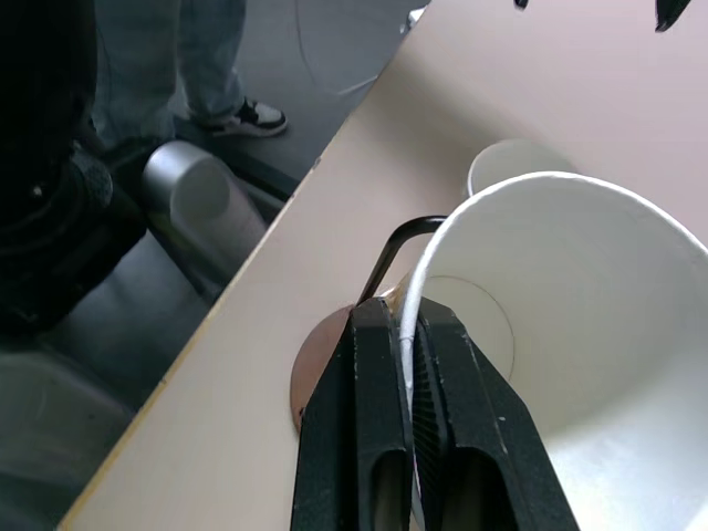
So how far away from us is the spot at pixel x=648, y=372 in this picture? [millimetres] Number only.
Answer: 109
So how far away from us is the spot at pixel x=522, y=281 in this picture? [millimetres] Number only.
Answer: 130
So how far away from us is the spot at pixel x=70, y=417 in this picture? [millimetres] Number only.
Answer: 368
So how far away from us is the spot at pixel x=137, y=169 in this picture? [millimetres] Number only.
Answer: 430
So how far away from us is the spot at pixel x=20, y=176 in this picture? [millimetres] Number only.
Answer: 310
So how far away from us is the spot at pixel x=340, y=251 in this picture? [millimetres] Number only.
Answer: 296
